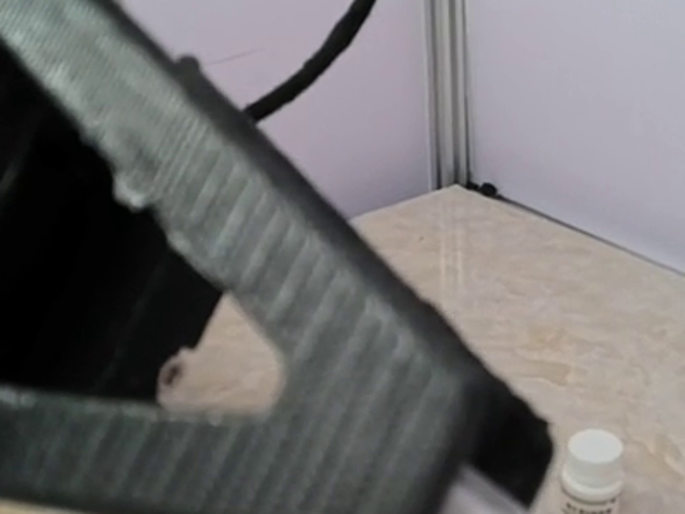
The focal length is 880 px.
How far back from the lens is point <342, 164>?
(a) 1376 mm
(b) 938 mm
Answer: b
Find the distance between point <390, 452> and point <411, 423>.
Answer: 3 mm
Please tell me whether point <92, 395> or point <18, 404> is farther from the camera.
(a) point <18, 404>
(b) point <92, 395>
Answer: b
Based on this photo, what's the distance between point <92, 395> and point <150, 228>?
(a) 25 mm
(b) 45 mm
Answer: a
I need to know: is point <150, 228> nearer the camera than point <411, 423> is?
(a) No
(b) Yes
Answer: a
